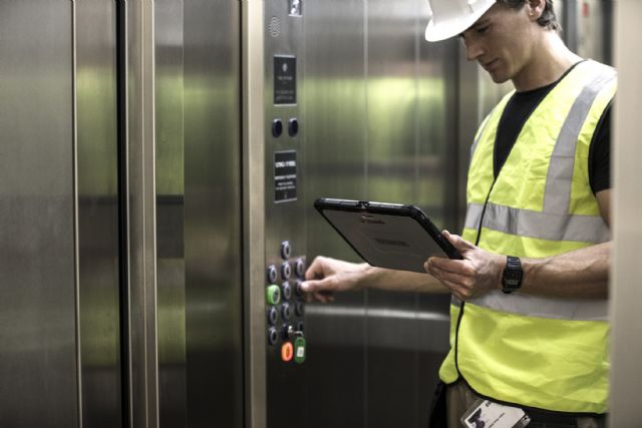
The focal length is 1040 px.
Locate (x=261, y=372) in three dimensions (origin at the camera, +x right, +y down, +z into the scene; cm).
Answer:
(-15, 41, 266)

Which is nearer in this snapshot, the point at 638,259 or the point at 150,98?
the point at 638,259

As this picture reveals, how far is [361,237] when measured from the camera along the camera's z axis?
2.39 m

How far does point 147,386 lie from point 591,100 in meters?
1.20

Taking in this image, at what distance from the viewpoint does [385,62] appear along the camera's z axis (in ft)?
10.4

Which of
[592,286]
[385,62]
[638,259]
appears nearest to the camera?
[638,259]

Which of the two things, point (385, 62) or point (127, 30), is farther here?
point (385, 62)

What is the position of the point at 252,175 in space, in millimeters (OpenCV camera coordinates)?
(-170, -94, 2570)

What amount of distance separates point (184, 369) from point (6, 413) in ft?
1.55

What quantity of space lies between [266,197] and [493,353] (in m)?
0.67

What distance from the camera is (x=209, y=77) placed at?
248cm

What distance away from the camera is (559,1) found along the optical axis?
3.81 meters

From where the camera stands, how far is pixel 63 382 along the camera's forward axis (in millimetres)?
2266

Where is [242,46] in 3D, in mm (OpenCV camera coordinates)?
(-193, -412, 2559)

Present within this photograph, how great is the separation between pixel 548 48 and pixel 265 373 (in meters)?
1.07

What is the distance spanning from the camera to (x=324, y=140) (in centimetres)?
287

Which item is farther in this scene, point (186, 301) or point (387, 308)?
point (387, 308)

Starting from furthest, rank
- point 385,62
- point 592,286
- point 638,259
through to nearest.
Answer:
point 385,62, point 592,286, point 638,259

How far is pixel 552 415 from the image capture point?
2338mm

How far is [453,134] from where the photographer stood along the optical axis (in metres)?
3.54

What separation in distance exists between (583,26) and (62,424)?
269 cm

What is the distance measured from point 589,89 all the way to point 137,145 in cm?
102

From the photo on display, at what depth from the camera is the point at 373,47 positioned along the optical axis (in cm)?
309
